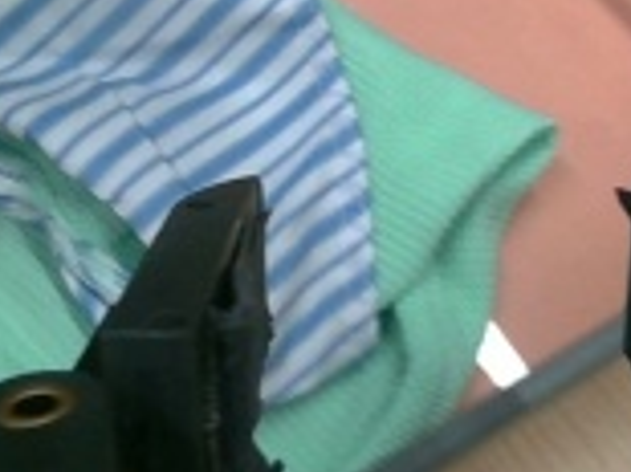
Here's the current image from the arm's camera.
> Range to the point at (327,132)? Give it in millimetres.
Approximately 220 millimetres.
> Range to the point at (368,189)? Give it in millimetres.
Approximately 216 millimetres.
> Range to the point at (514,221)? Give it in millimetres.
Approximately 239 millimetres.
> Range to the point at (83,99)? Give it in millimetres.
Approximately 208 millimetres.
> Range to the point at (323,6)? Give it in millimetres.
Approximately 237 millimetres.
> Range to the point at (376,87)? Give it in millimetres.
Approximately 228 millimetres.
